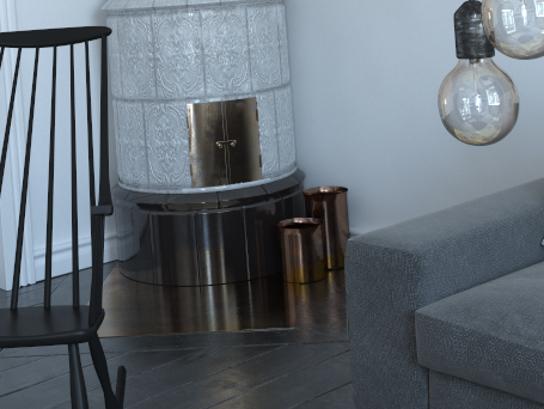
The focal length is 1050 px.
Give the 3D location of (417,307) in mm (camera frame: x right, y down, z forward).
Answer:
(319, 219, 2401)

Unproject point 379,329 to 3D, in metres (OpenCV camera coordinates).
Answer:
(0.24, 0.27, 2.50)

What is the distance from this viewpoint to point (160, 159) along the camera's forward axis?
3924mm

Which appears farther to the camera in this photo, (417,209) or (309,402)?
(417,209)

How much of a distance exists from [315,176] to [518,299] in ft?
6.64

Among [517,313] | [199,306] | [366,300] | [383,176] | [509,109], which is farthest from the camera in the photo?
[383,176]

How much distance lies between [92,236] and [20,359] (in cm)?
82

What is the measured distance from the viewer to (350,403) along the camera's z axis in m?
2.85

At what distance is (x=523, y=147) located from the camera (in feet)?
11.5

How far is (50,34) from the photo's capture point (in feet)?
9.54

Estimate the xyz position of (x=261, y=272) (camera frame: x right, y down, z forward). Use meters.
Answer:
(-0.04, 0.24, 4.01)

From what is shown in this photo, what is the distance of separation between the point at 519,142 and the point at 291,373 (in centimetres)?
109

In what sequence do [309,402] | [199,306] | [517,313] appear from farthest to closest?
[199,306], [309,402], [517,313]

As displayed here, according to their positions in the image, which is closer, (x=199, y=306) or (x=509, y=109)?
(x=509, y=109)

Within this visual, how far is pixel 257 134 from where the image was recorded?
395 cm

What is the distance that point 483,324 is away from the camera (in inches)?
89.3

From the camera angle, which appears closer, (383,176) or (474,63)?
(474,63)

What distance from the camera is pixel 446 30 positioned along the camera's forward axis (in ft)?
11.9

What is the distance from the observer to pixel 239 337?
11.1 feet

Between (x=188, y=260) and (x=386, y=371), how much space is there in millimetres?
1559

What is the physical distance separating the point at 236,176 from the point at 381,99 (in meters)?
0.61

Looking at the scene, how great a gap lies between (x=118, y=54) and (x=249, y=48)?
505 millimetres

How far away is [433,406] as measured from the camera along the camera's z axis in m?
2.43
